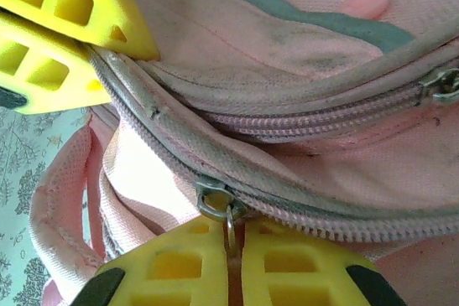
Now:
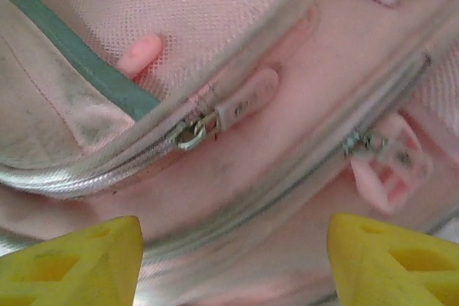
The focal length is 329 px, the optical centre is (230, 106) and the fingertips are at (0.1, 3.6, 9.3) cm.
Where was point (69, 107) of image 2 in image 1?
[277, 48]
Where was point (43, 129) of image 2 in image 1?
[242, 67]
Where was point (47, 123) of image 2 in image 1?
[244, 66]
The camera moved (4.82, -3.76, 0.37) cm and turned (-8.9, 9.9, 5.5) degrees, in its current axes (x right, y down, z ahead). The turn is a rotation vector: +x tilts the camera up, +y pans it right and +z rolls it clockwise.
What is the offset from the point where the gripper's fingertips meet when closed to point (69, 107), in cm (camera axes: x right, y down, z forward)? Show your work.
Same point in image 1: (277, 48)
Lens distortion: small
Without the rotation = (277, 48) rotated by (8.9, -9.9, -5.5) degrees = (212, -8)
Shift in x = 212 − 69 = 143 px
Pixels from centre = 212 − 230 = -18 px
Depth = (focal length × move right − pixels from centre × move ahead) ÷ shift = (329 × 4.82 − (-18) × 0.37) ÷ 143 = (1585.78 − (-6.66)) ÷ 143 = 1592.44 ÷ 143 = 11.1 cm
Right of the camera = (x − centre x) × depth ÷ focal length = (69 − 230) × 11.1 ÷ 329 = -5.4 cm
Down from the camera = (y − centre y) × depth ÷ focal length = (107 − 106) × 11.1 ÷ 329 = 0.0 cm
From the fingertips = (right, down, depth) − fingertips = (-5.4, 0.0, 11.1) − (0.1, 3.6, 9.3) = (-5.5, -3.6, 1.8) cm
Between the fingers? no
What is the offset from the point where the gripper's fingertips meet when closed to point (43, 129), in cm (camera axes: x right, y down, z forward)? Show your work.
Same point in image 1: (242, 67)
Lens distortion: small
Without the rotation = (242, 67) rotated by (8.9, -9.9, -5.5) degrees = (178, 15)
Shift in x = 178 − 43 = 135 px
Pixels from centre = 178 − 230 = -52 px
Depth = (focal length × move right − pixels from centre × move ahead) ÷ shift = (329 × 4.82 − (-52) × 0.37) ÷ 135 = (1585.78 − (-19.24)) ÷ 135 = 1605.02 ÷ 135 = 11.9 cm
Right of the camera ≈ -6.9 cm
Down from the camera ≈ 0.9 cm
From the fingertips = (right, down, depth) − fingertips = (-6.9, 0.9, 11.9) − (0.1, 3.6, 9.3) = (-7.0, -2.7, 2.6) cm
Between the fingers? no
